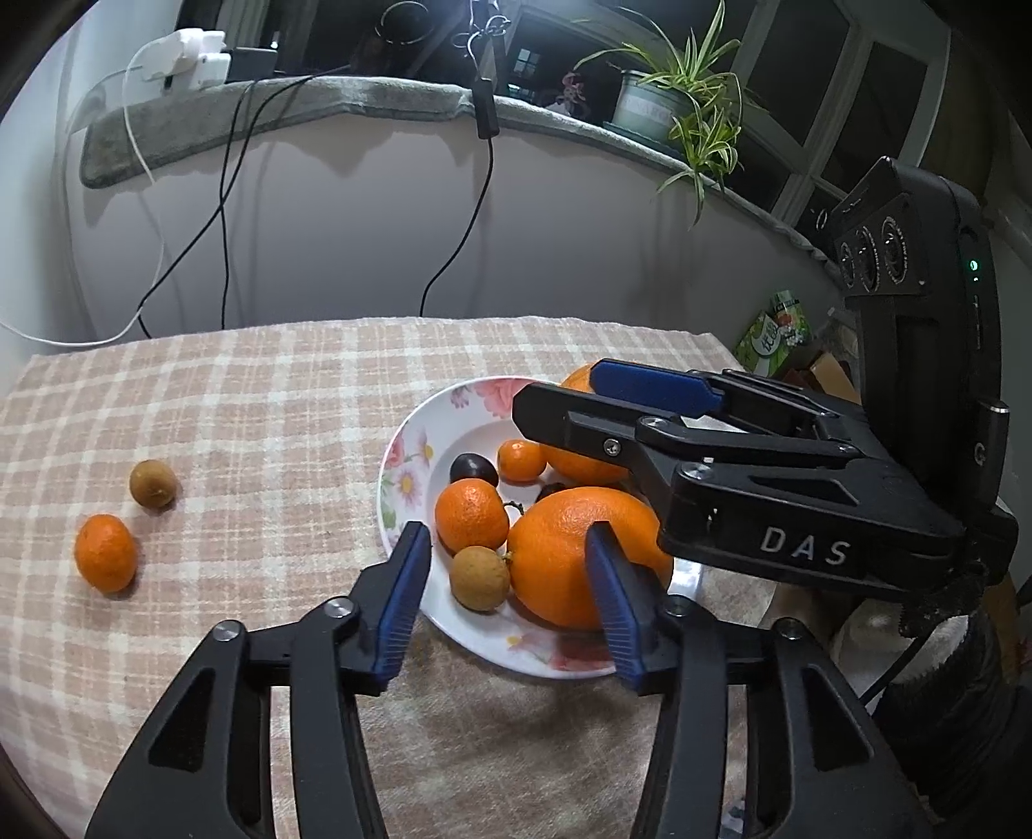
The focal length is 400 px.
The real-world width of the brown fruit at pixel (x=478, y=575) is close to 2.4 centimetres.
The brown fruit at pixel (x=478, y=575) appears at a camera distance of 14.9 centimetres.
In camera coordinates, the white floral plate at pixel (x=471, y=415) has a depth of 23.1 centimetres.
The white floral plate at pixel (x=471, y=415) lies at a distance from the brown fruit at pixel (x=478, y=575) of about 10.6 centimetres.
